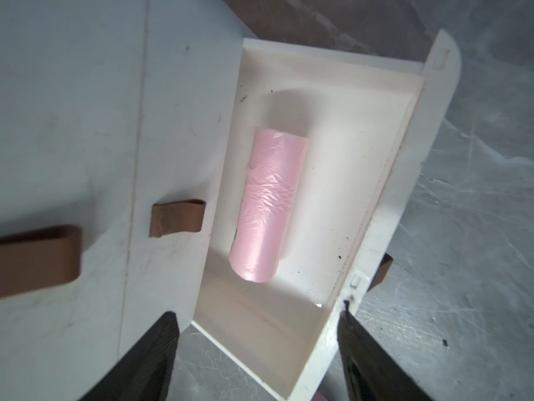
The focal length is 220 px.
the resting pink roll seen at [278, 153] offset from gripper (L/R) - right by 1.8 cm
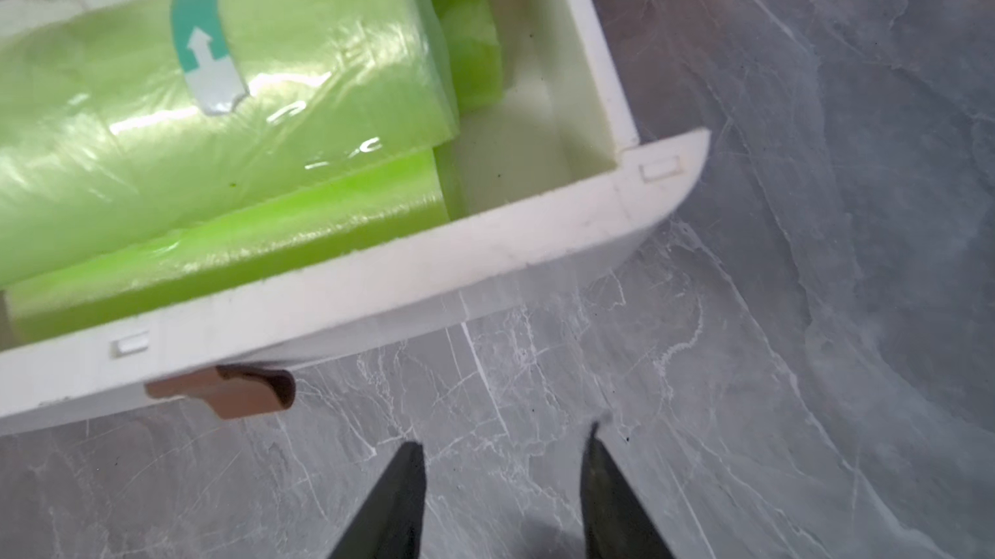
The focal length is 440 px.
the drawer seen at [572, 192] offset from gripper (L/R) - right by 1.5 cm
